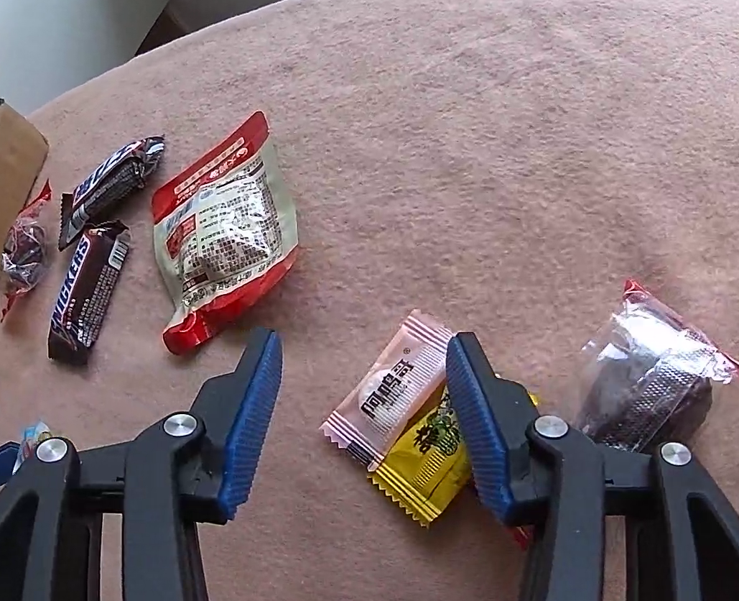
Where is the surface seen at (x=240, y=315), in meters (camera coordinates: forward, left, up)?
(0.165, 0.049, -0.006)

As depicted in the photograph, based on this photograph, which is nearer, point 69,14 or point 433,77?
point 433,77

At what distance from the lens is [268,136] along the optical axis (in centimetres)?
18.3

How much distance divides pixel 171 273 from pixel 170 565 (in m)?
0.15

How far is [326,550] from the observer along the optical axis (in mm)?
124

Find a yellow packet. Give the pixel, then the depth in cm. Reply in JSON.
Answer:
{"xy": [428, 461], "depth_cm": 11.7}

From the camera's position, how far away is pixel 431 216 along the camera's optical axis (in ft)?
0.50

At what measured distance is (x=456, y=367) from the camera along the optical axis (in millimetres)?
112

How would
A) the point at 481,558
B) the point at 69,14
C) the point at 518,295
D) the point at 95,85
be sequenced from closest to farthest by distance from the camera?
1. the point at 481,558
2. the point at 518,295
3. the point at 95,85
4. the point at 69,14

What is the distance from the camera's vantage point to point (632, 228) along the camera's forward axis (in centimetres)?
12.6

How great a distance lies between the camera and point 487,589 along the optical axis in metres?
0.10

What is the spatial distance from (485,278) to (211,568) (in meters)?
0.14

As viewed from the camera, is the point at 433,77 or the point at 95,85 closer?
the point at 433,77

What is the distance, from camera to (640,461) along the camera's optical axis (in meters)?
0.08

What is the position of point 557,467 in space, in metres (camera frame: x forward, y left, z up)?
(0.073, -0.035, -0.032)

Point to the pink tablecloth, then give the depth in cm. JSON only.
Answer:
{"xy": [572, 134], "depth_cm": 14.4}

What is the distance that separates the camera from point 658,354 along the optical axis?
3.52 inches

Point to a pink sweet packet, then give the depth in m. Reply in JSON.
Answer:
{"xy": [388, 397], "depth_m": 0.133}

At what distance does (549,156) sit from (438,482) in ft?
0.38

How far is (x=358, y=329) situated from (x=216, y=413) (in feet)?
0.23
